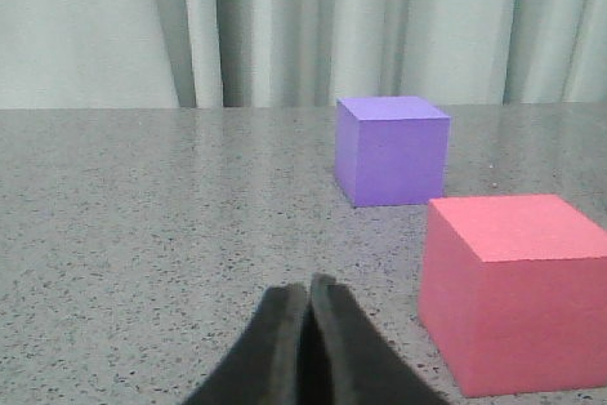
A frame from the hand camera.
- Measured horizontally, which is nearer the right border of the photo: the pink-red block near (526, 292) or the purple cube near (391, 138)?
= the pink-red block
- If a portrait-mode effect kept the foreground crisp and blurred the background, which of the pink-red block near (526, 292) or the purple cube near (391, 138) would end up sharper?
= the pink-red block
- In a frame centered on the purple cube near (391, 138) with image x pointing right, is the x coordinate of the pink-red block near (526, 292) negative or positive?
= positive
- If a depth cutoff kept only the closer of the purple cube near (391, 138) and the pink-red block near (526, 292), would the purple cube near (391, 138) be kept?
= no
